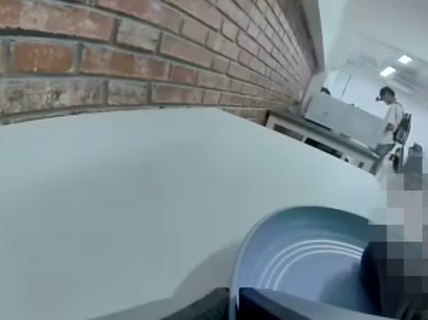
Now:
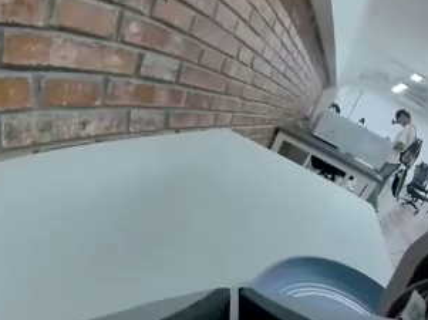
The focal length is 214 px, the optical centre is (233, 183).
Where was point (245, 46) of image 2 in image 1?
[228, 19]
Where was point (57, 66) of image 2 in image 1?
[27, 29]
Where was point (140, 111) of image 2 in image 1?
[118, 82]
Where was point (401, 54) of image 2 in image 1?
[388, 36]
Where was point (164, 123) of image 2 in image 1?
[146, 96]
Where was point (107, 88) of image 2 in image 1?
[81, 55]
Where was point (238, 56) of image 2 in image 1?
[221, 29]
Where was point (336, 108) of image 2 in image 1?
[326, 91]
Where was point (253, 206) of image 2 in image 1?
[247, 170]
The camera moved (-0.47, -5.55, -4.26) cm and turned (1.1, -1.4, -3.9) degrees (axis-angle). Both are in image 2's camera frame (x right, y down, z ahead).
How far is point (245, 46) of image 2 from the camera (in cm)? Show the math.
Same point in image 1: (228, 19)
Lens distortion: too large to triangulate
Depth ~ 64.7 cm
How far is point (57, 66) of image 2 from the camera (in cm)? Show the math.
Same point in image 1: (27, 29)
Lens distortion: too large to triangulate
Depth ~ 24.3 cm
